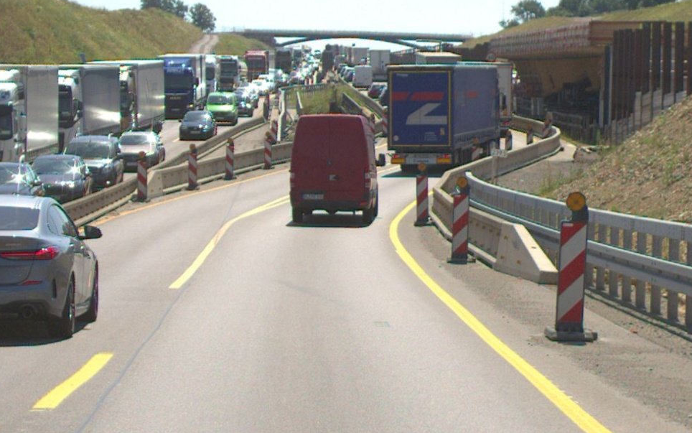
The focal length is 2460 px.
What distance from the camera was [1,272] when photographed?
23.0 meters

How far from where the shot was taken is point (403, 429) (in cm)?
1638

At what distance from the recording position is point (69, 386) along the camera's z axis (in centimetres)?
1927

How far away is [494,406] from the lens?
59.5 feet

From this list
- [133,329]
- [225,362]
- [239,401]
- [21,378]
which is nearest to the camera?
[239,401]

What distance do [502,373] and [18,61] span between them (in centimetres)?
5869

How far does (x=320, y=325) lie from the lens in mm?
27014

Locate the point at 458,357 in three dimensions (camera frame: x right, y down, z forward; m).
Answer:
(1.05, 1.31, 22.89)

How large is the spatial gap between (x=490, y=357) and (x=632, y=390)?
3.35 metres

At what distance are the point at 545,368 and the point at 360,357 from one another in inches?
80.3

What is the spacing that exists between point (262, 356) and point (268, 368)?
168 cm

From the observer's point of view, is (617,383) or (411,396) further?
(617,383)

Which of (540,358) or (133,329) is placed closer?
(540,358)

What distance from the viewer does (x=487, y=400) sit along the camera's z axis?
1850cm

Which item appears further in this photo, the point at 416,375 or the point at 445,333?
the point at 445,333

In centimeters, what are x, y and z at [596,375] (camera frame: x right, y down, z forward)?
(212, 134, 2078)

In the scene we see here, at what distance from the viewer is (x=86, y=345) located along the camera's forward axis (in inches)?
928

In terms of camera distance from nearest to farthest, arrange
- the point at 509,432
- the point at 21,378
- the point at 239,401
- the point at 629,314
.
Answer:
the point at 509,432 < the point at 239,401 < the point at 21,378 < the point at 629,314

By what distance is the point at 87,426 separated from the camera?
16.2 meters

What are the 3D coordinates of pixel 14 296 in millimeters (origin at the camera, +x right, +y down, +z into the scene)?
(-3073, 740, 22819)

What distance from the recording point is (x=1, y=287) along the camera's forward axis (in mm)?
22922

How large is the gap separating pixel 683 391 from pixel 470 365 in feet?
9.68

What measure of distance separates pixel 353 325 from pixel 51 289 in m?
5.16
